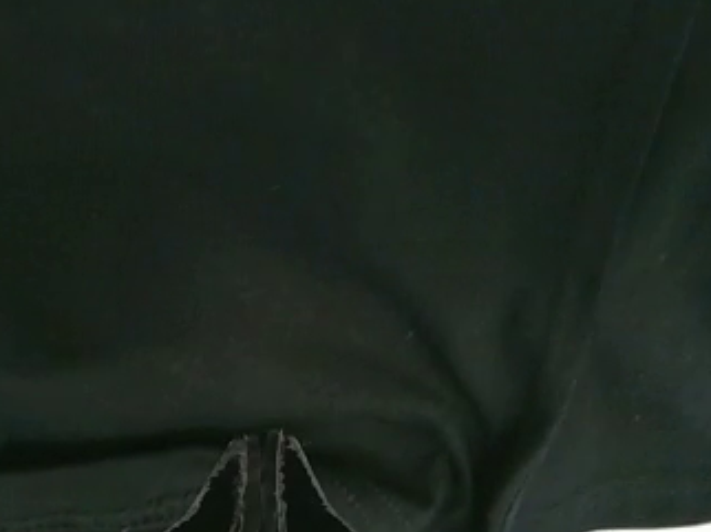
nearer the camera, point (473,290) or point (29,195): point (29,195)
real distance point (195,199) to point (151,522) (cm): 7.8
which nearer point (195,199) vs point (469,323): point (195,199)
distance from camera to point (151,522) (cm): 18.7
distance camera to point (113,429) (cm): 17.7
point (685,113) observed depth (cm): 17.7
